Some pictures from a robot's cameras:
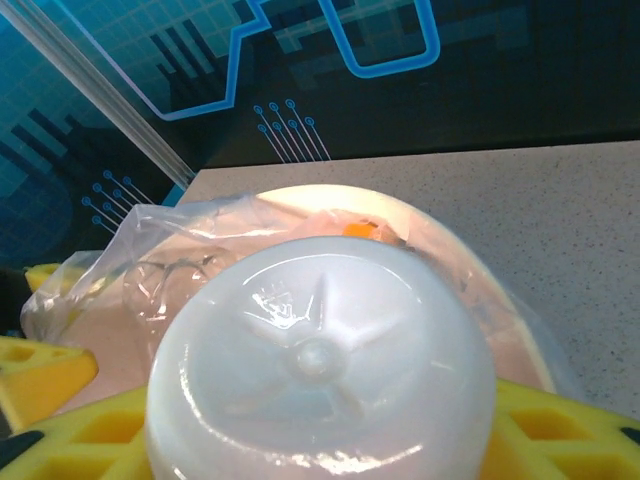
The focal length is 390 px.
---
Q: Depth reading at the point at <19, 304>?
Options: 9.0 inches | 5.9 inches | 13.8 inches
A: 9.0 inches
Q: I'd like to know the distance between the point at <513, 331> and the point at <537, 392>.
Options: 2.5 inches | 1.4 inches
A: 1.4 inches
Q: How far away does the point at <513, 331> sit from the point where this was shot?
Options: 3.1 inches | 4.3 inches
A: 4.3 inches
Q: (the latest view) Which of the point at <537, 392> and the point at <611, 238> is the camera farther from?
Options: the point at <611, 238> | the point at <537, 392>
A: the point at <611, 238>
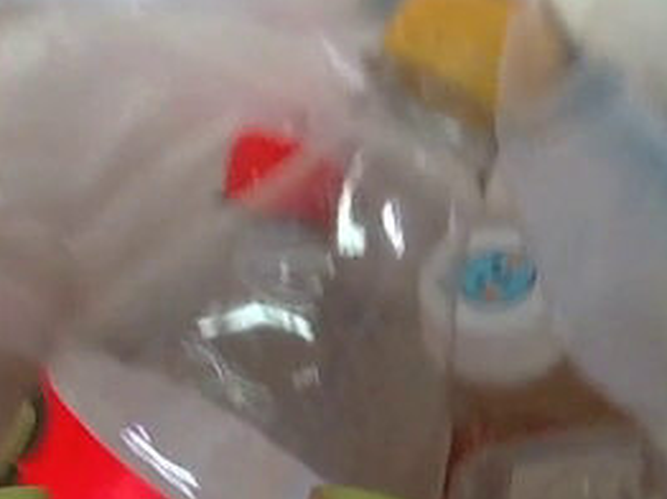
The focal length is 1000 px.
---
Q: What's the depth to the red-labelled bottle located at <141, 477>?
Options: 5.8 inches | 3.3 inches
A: 5.8 inches
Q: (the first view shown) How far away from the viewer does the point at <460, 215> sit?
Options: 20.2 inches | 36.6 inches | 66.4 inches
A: 20.2 inches
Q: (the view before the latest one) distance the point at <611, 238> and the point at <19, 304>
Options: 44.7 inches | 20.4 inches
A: 20.4 inches
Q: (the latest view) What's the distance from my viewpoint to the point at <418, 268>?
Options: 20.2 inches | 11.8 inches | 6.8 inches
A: 6.8 inches
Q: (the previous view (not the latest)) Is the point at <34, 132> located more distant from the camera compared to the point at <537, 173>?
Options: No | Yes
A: Yes
